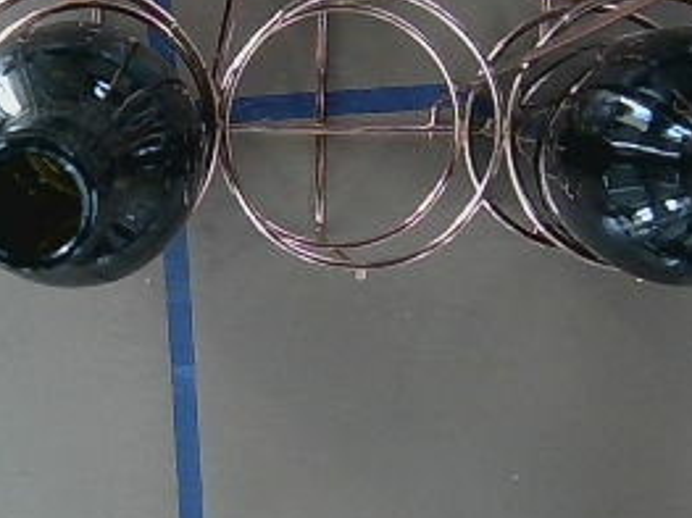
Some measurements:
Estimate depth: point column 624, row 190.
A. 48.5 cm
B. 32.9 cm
B
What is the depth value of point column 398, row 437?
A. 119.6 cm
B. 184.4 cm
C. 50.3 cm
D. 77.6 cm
C
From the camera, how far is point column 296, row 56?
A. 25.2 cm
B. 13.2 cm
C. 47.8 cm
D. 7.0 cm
C
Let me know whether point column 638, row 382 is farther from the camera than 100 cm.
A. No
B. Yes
A
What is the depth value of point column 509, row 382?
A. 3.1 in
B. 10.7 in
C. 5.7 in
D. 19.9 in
D
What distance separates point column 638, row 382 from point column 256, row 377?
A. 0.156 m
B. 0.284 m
A
